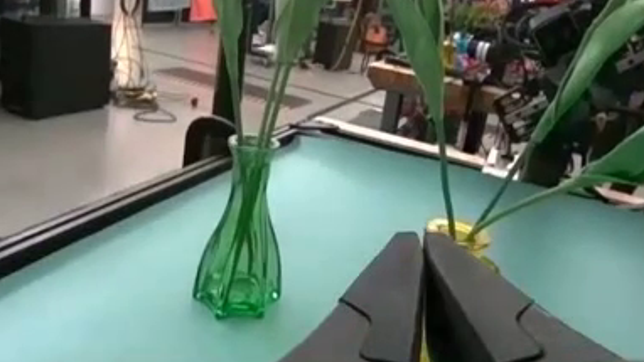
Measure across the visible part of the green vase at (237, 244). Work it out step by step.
Actual size ≈ 13.0 cm
Endpoints: (237, 142), (237, 315)
Size in pixels = 315 - 142 = 173 px
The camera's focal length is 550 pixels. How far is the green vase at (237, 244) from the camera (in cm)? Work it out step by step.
Distance from the camera = focal length · actual size / size in pixels = 550 · 13.0 / 173 = 41.3 cm
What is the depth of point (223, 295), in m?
0.401
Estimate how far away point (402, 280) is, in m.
0.081
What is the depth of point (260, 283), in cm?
41.3
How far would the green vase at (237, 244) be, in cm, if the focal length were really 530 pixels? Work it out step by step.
Distance from the camera = focal length · actual size / size in pixels = 530 · 13.0 / 173 = 39.8 cm
